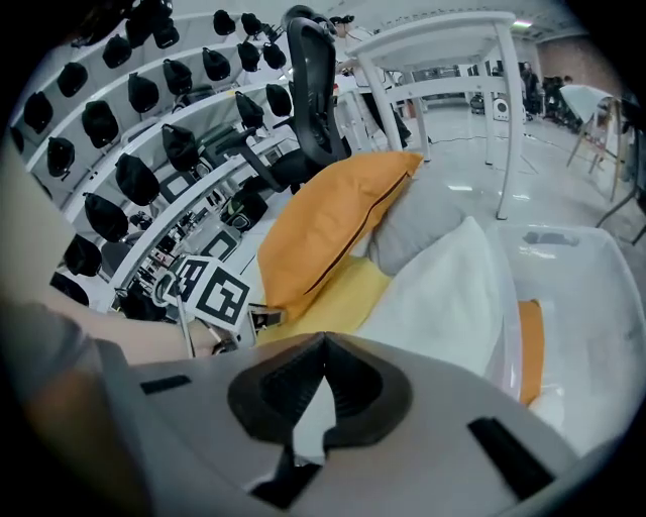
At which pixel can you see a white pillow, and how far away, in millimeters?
[444,292], 212 millimeters

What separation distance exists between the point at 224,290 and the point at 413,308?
278 millimetres

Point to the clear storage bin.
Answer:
(597, 302)

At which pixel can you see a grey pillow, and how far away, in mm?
(425, 227), 326 mm

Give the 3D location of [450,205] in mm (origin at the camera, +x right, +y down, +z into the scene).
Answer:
(301, -128, 300)

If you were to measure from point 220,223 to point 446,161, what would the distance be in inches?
70.36

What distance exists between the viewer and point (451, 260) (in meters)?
0.235

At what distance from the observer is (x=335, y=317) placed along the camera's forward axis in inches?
12.88

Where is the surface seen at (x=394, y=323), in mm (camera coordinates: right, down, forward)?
(116, 114, 240)

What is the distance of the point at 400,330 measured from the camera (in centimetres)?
22.5

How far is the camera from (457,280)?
20.7cm

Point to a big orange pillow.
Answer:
[323,227]

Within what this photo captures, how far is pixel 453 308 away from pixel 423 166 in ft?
4.302

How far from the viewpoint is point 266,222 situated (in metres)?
1.051

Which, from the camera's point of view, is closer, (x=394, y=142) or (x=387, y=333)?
(x=387, y=333)

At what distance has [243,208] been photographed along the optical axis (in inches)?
39.90

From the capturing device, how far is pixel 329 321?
326 mm

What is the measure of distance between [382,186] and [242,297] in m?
0.349

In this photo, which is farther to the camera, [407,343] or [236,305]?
[407,343]

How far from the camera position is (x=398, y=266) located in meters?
0.363

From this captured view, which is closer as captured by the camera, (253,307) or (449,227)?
(253,307)
